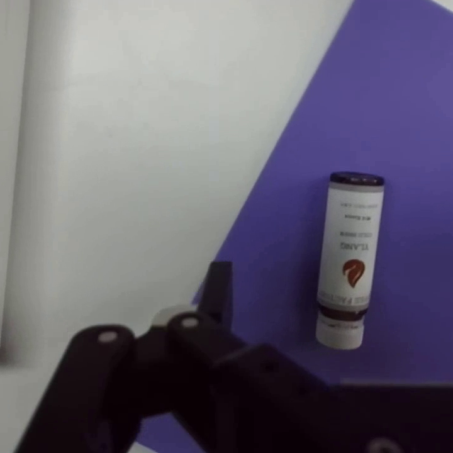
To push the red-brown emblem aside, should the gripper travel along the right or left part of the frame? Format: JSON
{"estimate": "right"}
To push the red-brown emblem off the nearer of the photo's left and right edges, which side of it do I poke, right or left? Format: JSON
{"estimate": "left"}
